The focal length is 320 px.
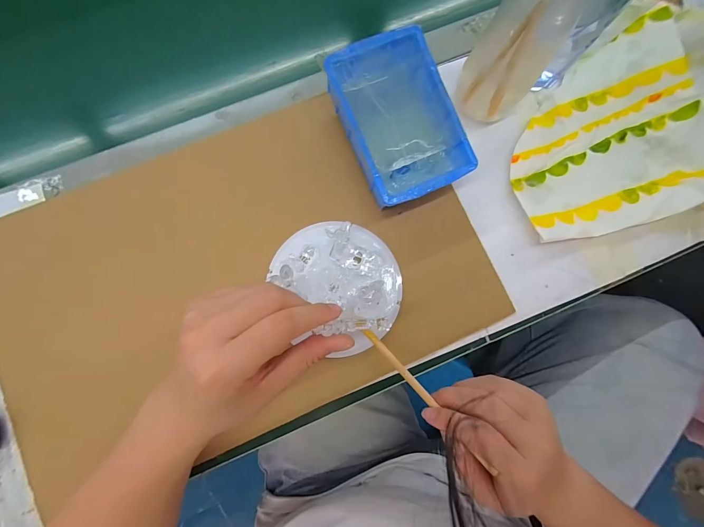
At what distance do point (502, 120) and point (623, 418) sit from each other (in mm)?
379

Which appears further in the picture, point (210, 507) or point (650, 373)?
point (210, 507)

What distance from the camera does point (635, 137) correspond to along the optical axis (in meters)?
0.350

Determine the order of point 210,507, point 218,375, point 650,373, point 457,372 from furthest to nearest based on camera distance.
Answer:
1. point 210,507
2. point 457,372
3. point 650,373
4. point 218,375

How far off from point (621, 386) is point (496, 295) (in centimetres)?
22.7

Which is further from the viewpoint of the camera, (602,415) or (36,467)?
(602,415)

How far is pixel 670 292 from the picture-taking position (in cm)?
48.4

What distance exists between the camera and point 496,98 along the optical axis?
1.092ft

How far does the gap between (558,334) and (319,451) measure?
0.378 metres

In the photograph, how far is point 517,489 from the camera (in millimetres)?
199

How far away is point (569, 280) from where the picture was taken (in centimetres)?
33.9

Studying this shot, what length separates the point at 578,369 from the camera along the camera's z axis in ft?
1.390

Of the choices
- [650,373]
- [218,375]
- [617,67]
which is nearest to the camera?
[218,375]

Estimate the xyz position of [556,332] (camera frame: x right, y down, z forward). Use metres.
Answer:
(0.308, 0.104, 0.488)

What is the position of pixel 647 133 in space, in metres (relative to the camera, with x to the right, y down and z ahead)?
(0.322, -0.141, 0.352)

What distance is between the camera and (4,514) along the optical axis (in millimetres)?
287

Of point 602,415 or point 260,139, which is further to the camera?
point 602,415

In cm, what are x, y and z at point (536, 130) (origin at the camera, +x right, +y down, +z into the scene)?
(19.8, -14.3, 34.9)

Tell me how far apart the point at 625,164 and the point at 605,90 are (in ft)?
0.279

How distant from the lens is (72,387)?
0.314 meters

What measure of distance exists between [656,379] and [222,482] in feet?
3.783

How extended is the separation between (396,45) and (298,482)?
47.8cm

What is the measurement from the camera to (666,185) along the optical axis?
348 millimetres
